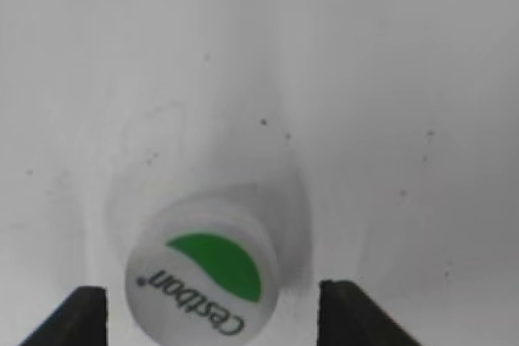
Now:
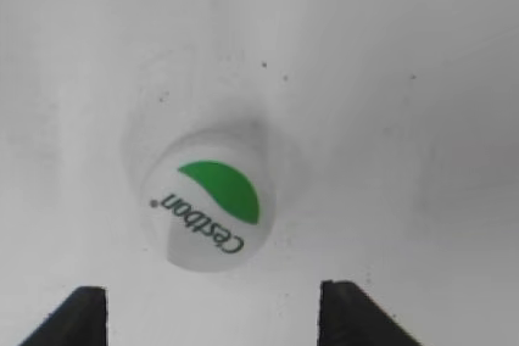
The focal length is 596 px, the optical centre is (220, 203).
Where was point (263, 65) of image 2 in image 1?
[263, 122]
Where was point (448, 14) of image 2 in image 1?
[471, 61]
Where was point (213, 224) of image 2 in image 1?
[209, 303]
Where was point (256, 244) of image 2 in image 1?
[258, 323]
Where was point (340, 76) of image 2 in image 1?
[349, 132]
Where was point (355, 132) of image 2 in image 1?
[367, 193]
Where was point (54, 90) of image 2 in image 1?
[28, 154]
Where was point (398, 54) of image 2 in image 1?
[415, 106]
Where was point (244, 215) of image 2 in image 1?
[243, 292]
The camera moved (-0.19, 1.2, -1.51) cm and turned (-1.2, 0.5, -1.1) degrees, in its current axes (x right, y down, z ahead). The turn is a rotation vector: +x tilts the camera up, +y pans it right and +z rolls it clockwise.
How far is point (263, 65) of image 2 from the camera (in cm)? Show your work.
Same point in image 1: (263, 122)
Lens distortion: small
With the camera's turn undone = (263, 122) rotated by (1.2, -0.5, 1.1) degrees = (260, 110)
Shift in y = 110 − 65 = 45 px
Pixels from centre = 110 − 203 = -93 px
Depth = (focal length × move down − pixels from centre × move ahead) ÷ shift = (596 × 1.2 − (-93) × (-1.51)) ÷ 45 = (715.2 − 140.43) ÷ 45 = 574.77 ÷ 45 = 12.8 cm
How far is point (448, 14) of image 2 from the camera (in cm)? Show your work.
Same point in image 1: (471, 61)
Lens distortion: small
With the camera's turn undone = (471, 61) rotated by (1.2, -0.5, 1.1) degrees = (469, 53)
Shift in y = 53 − 14 = 39 px
Pixels from centre = 53 − 203 = -150 px
Depth = (focal length × move down − pixels from centre × move ahead) ÷ shift = (596 × 1.2 − (-150) × (-1.51)) ÷ 39 = (715.2 − 226.5) ÷ 39 = 488.7 ÷ 39 = 12.5 cm
